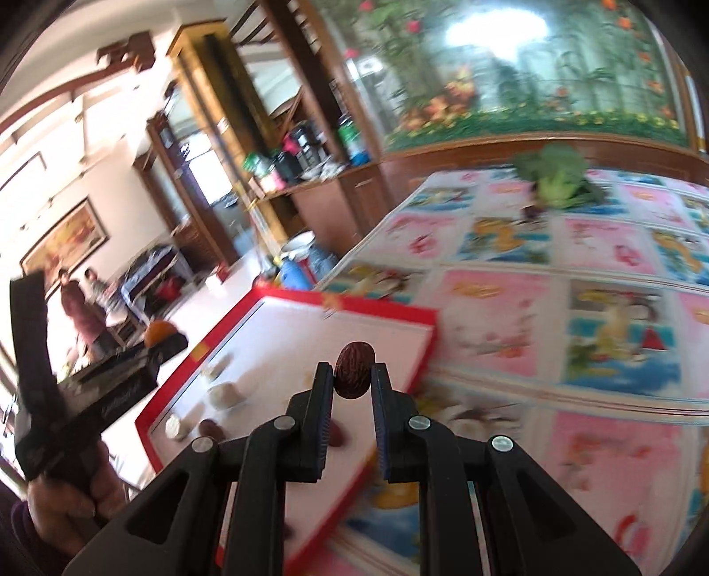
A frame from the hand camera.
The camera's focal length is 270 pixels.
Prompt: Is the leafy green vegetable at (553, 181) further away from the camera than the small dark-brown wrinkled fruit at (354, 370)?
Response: yes

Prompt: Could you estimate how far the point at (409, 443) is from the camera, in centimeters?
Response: Estimated at 7.3 centimeters.

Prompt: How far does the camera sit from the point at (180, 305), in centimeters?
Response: The point at (180, 305) sits about 313.3 centimeters away.

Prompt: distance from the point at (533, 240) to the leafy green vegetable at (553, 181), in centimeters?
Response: Somewhere around 12.1 centimeters.

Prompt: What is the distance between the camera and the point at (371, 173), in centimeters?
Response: Close to 138.2 centimeters.

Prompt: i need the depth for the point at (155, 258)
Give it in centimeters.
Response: Roughly 287.4 centimeters from the viewpoint.

